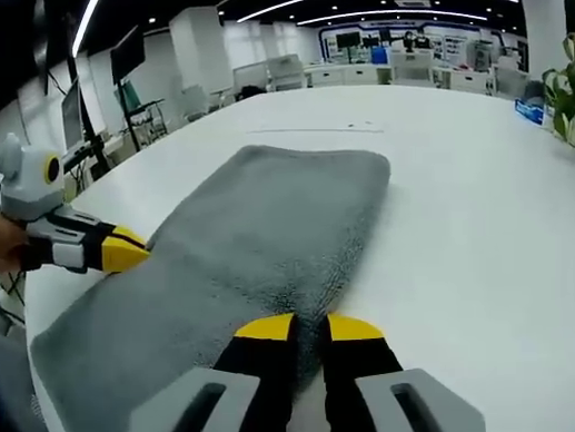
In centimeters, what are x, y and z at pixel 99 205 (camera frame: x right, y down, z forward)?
(-39.2, -1.9, 37.4)

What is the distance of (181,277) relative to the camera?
157 millimetres

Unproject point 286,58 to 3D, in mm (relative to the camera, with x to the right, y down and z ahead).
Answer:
(-43, -1927, 2431)

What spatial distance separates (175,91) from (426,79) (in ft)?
15.062

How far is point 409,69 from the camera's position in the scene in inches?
75.67

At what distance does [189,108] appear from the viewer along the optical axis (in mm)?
3170

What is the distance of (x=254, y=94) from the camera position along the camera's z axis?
2435 mm

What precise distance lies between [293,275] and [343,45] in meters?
6.105

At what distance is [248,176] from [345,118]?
29.4cm

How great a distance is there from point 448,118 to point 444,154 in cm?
20.5

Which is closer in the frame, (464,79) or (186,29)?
(464,79)

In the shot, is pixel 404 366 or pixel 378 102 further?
pixel 378 102

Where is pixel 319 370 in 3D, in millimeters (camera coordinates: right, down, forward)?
(15, 79, 101)

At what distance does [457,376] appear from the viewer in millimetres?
75

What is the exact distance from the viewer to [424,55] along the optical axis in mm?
1781

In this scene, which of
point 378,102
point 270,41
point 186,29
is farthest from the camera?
point 270,41

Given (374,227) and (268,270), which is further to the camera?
(374,227)

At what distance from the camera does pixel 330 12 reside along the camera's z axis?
4654 millimetres

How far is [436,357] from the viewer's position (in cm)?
8.9

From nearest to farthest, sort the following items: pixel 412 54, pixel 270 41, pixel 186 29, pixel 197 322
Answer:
pixel 197 322
pixel 412 54
pixel 186 29
pixel 270 41

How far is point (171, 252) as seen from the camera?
182 millimetres

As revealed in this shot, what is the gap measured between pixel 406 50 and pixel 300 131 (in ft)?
10.070

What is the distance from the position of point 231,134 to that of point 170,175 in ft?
0.626
